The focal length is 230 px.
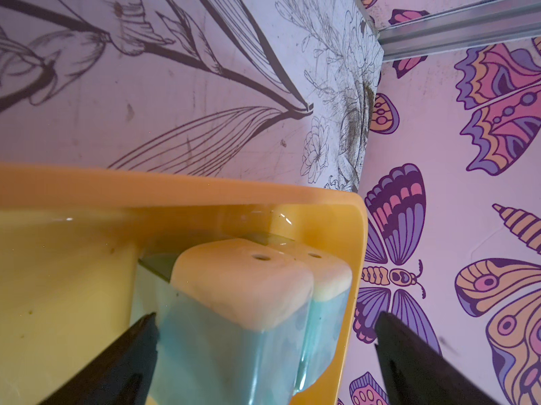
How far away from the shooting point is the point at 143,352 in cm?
8.6

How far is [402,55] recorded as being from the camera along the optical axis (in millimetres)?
355

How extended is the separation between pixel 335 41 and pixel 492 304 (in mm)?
362

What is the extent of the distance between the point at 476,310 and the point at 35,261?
44.7 cm

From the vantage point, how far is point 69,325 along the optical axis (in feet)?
0.354

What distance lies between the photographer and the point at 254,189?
0.083m

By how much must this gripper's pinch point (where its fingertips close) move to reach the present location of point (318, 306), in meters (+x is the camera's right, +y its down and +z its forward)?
(0.026, 0.003, 0.028)

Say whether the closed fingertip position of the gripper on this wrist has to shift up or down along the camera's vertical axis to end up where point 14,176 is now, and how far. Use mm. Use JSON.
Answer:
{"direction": "up", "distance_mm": 53}

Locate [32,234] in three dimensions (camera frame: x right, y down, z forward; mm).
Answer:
(-97, 12, 92)

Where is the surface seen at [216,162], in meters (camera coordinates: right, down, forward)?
(-0.037, -0.026, 0.154)

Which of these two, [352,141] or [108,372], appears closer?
[108,372]

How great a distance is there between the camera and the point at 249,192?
8.1cm

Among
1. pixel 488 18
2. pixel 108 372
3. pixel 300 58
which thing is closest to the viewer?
pixel 108 372

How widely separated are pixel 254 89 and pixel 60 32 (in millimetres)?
107

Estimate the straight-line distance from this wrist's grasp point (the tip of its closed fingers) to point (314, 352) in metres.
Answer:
0.050

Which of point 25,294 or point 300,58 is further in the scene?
point 300,58

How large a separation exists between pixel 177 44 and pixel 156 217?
3.50 inches

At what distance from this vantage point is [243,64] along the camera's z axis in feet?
0.511

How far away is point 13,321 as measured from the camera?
0.093 meters

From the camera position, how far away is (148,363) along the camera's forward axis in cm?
9.0

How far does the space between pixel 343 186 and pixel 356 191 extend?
2.06 inches

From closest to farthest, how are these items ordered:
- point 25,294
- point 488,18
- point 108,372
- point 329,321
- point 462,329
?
point 108,372, point 25,294, point 329,321, point 488,18, point 462,329

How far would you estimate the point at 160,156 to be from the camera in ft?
0.414

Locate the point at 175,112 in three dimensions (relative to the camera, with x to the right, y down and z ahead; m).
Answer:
(-0.054, -0.048, 0.128)

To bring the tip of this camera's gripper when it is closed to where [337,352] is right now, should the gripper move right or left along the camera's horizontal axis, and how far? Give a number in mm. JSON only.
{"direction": "right", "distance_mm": 61}

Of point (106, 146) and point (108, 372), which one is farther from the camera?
point (106, 146)

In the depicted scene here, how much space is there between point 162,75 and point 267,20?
9.3 centimetres
